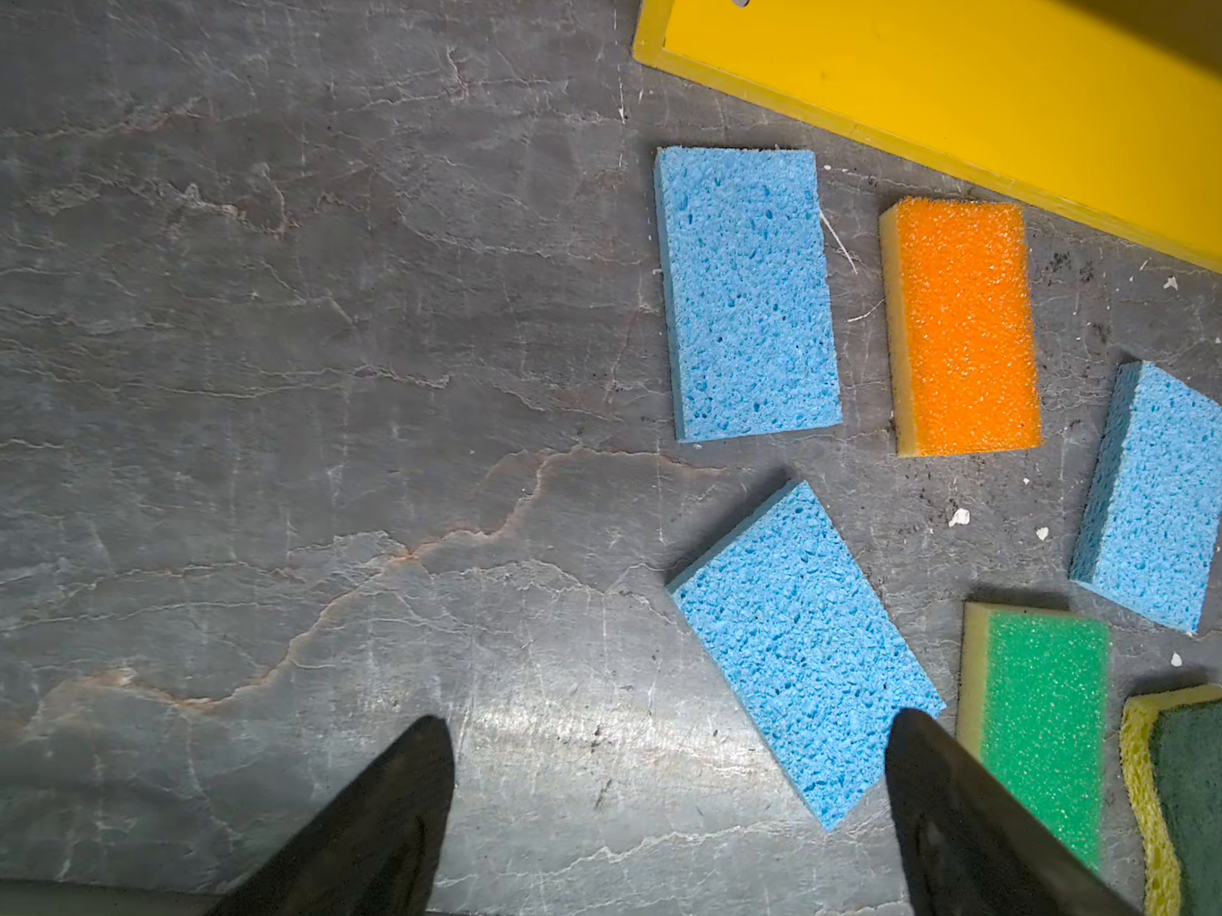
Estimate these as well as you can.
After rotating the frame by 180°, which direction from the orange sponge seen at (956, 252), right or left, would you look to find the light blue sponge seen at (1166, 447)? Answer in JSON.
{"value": "left"}
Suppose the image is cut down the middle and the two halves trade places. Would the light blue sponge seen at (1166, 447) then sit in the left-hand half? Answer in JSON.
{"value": "yes"}
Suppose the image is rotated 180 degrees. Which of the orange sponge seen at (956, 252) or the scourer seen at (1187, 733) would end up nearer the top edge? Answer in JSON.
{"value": "the scourer"}
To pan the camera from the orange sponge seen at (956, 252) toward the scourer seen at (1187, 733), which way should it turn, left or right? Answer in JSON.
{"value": "right"}
